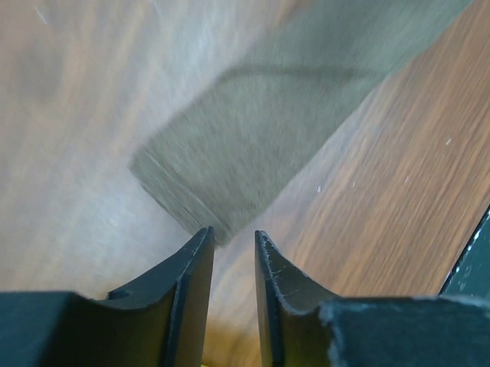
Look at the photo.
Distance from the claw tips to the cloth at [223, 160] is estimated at three inches.
